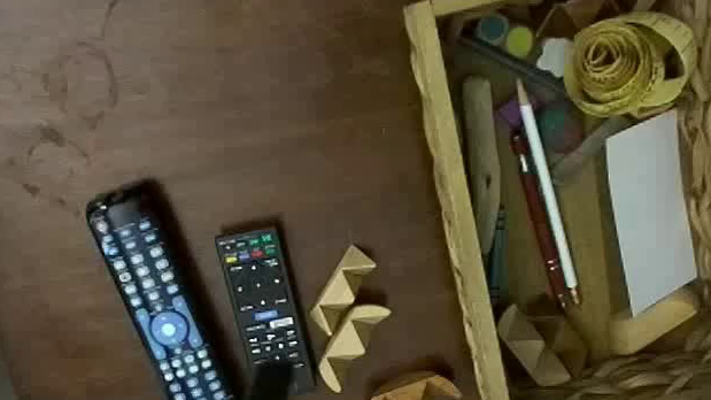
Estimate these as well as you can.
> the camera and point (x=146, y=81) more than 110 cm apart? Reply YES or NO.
NO
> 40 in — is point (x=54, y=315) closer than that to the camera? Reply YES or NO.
YES
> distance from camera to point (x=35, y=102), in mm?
Looks like 599 mm.
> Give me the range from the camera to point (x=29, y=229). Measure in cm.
That's 61.7 cm.
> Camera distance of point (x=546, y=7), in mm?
I'd estimate 575 mm.
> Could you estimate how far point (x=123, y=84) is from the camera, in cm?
Around 59.7 cm.
